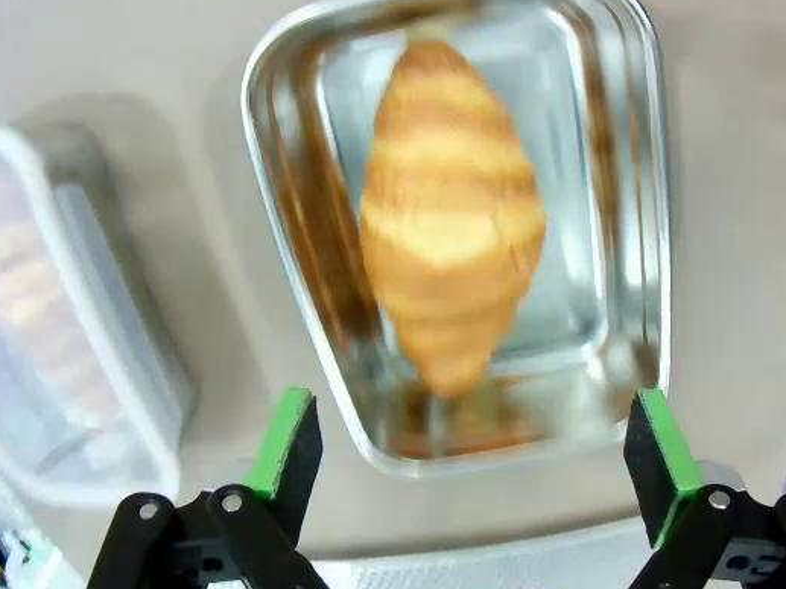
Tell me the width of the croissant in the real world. I'd say 6.6 cm.
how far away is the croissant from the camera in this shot Approximately 18.0 cm.
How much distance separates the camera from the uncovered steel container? The uncovered steel container sits about 17.8 cm away.
